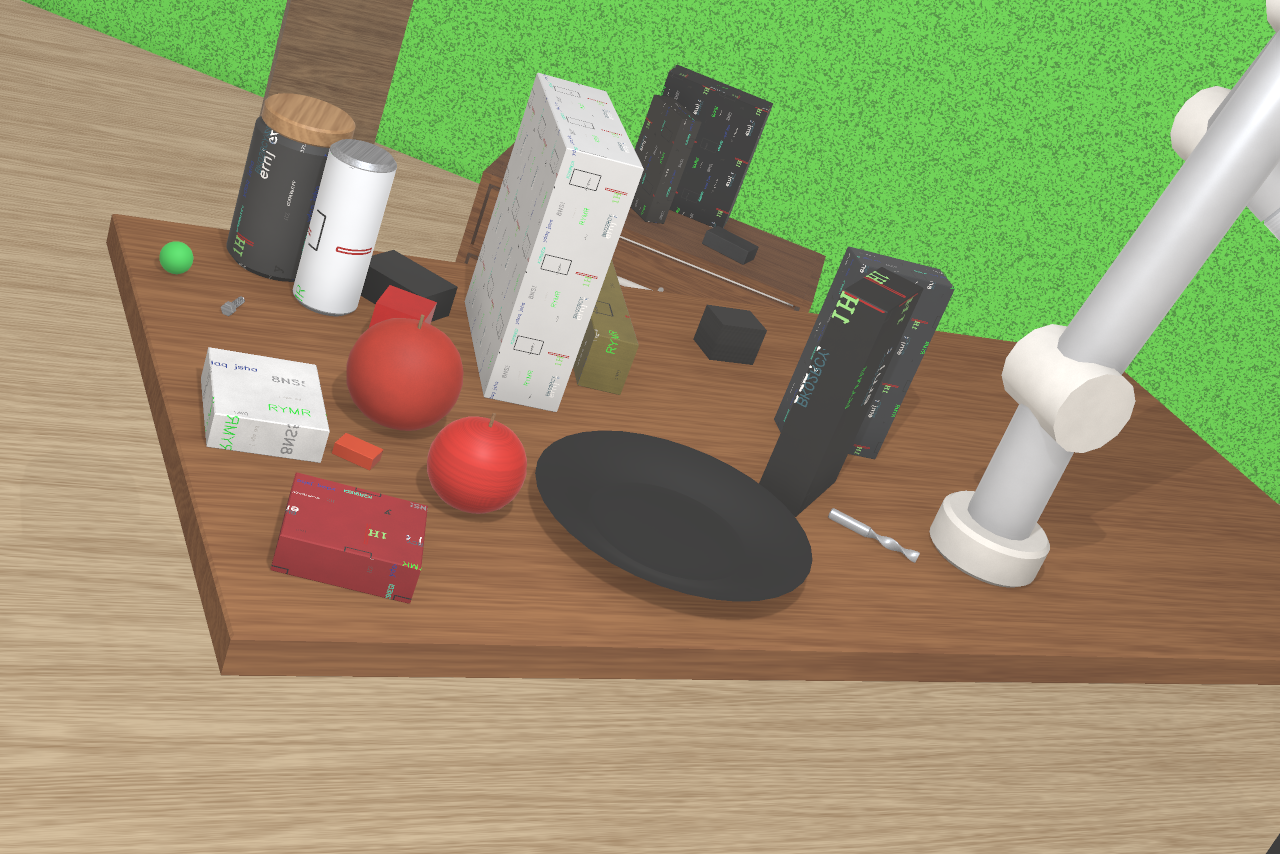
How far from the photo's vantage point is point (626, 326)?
1.35 m

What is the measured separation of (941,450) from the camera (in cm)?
147.6

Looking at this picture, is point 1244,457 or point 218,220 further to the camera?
point 1244,457

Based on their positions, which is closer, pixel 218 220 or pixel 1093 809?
pixel 1093 809

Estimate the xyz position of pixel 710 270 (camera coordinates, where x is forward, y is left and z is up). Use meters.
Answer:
(2.513, -0.109, 0.242)

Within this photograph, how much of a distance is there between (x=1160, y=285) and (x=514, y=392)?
19.38 inches

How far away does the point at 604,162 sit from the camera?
118.6 centimetres

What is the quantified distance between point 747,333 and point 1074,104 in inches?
105.10

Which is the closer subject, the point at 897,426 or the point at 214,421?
the point at 214,421

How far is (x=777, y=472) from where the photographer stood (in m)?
1.27

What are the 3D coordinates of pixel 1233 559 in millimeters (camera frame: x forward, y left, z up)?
(1484, -542, -121)

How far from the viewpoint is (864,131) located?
4002 millimetres

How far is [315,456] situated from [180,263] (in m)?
0.26

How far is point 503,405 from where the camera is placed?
126.9 centimetres

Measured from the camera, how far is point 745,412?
55.37 inches

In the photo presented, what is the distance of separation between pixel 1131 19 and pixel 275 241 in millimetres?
2974

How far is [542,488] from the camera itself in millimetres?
1136

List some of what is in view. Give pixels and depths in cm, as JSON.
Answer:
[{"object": "box", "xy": [839, 387], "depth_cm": 122.2}]
